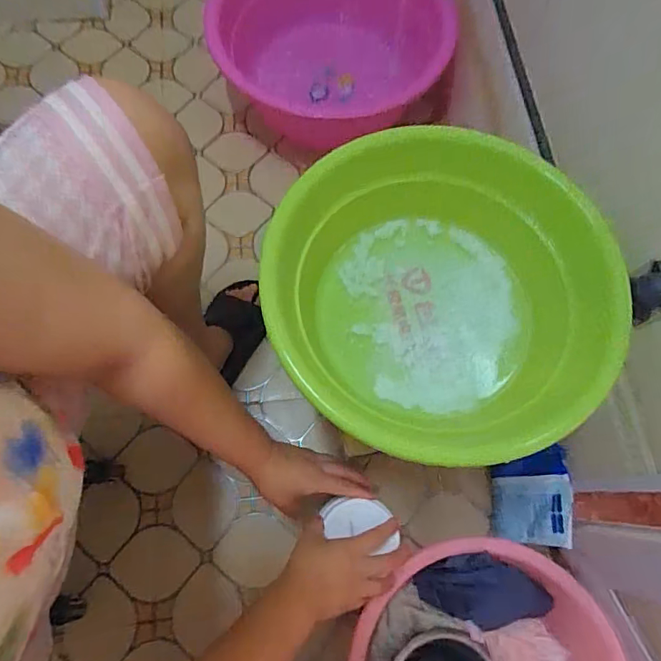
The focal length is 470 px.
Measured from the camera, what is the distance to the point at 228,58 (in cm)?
90.4

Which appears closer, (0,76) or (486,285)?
(486,285)

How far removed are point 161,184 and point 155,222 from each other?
0.03 m

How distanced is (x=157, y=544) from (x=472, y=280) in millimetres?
719

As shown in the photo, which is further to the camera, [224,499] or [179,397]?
[224,499]

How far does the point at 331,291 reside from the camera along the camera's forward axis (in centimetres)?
56.1

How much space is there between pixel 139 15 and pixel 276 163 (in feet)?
1.66

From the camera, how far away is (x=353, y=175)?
1.637 ft

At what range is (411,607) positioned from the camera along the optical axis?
2.040 feet

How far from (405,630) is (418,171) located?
0.57 metres

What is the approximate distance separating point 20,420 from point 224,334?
17.91 inches

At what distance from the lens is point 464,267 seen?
0.57m

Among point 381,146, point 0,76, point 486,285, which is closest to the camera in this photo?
point 381,146

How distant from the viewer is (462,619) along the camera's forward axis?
61.0cm

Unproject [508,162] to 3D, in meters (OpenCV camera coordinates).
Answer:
(0.185, -0.174, 0.489)

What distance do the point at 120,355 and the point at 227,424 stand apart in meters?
0.15

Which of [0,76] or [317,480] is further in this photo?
[0,76]

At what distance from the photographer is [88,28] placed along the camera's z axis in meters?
1.03

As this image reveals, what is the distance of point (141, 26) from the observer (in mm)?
1059

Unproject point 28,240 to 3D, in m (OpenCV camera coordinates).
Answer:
(-0.195, -0.058, 0.304)

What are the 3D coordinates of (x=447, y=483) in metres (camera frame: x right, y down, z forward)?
(0.178, 0.234, 0.718)

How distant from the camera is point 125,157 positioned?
391mm

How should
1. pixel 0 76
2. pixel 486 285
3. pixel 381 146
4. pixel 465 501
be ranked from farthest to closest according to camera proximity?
pixel 0 76
pixel 465 501
pixel 486 285
pixel 381 146
